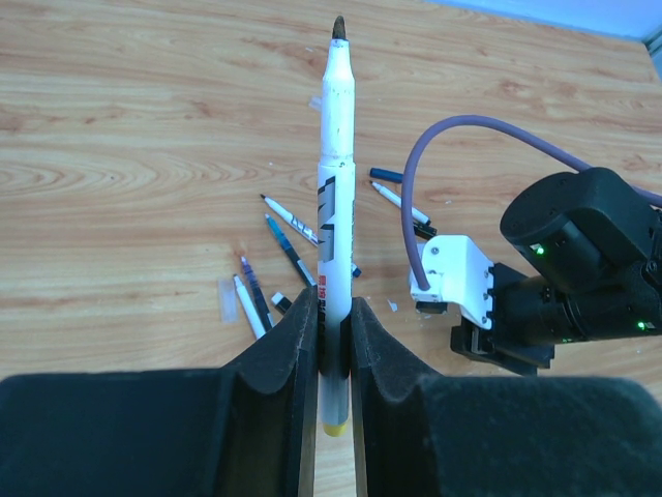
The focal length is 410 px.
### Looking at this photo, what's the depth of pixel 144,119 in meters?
0.427 m.

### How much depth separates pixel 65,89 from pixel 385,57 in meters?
0.146 m.

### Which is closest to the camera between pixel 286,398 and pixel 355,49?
Pixel 286,398.

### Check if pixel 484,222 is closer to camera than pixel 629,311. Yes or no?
No.

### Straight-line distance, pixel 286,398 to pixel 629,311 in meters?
0.267 m.

